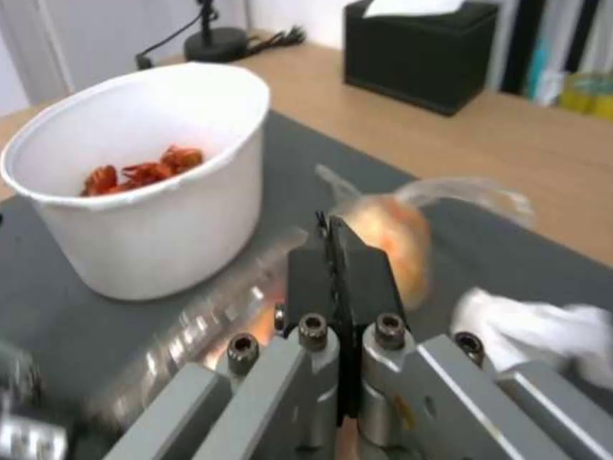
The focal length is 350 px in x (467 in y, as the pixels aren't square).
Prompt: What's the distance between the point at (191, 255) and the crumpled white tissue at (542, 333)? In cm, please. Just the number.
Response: 26.1

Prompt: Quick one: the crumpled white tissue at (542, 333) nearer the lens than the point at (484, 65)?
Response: Yes

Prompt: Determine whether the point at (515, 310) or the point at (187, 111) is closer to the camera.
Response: point at (515, 310)

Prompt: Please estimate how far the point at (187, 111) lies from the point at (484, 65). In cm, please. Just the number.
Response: 45.4

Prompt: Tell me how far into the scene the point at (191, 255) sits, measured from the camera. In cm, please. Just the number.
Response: 29.4

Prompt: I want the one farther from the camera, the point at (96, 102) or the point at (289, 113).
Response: point at (289, 113)

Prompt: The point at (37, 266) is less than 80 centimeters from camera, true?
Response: Yes

